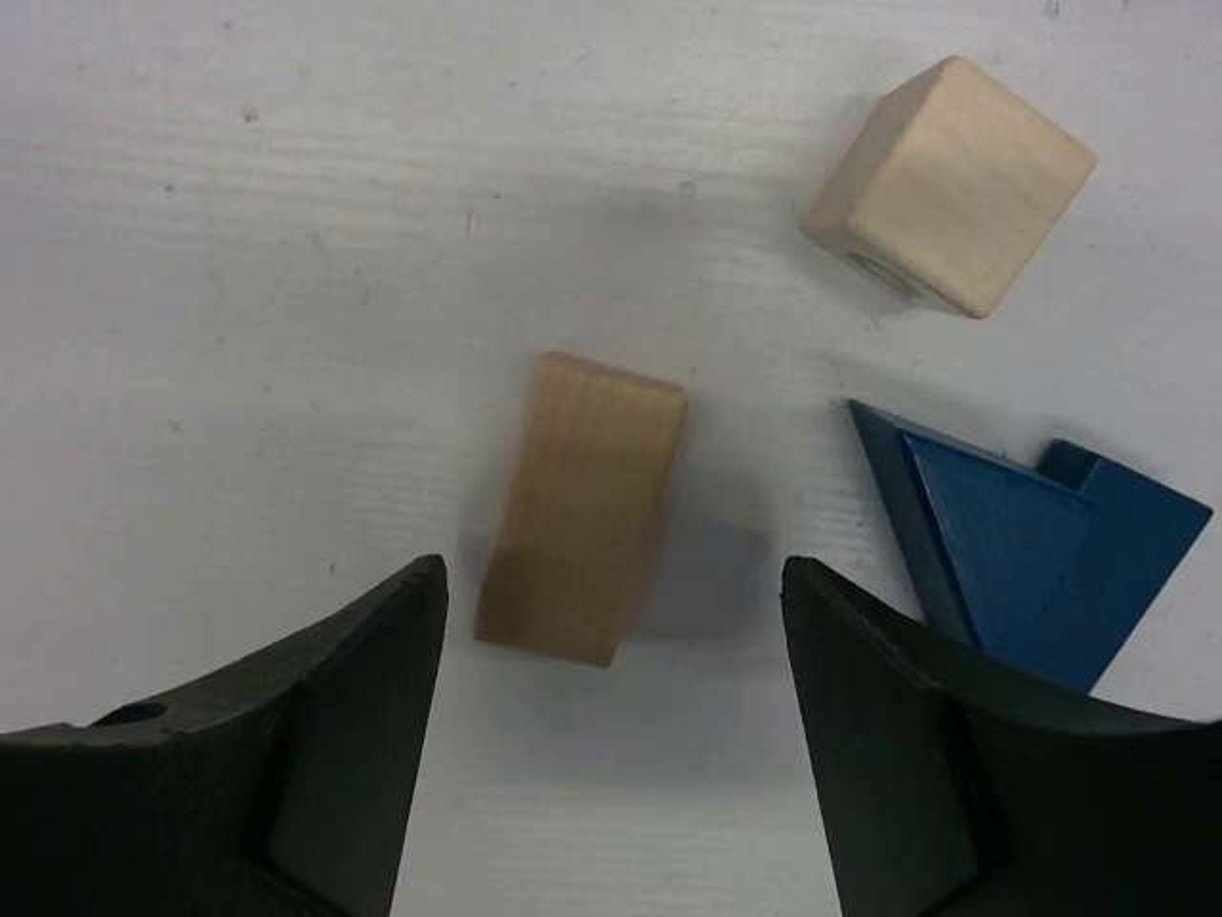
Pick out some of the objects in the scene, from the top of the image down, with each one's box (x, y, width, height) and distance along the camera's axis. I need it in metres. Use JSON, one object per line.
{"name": "wooden cube", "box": [802, 57, 294, 260], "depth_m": 0.114}
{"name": "rectangular wooden block", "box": [475, 353, 212, 314], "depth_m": 0.143}
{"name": "blue arrow-shaped block", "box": [850, 401, 362, 292], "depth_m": 0.137}

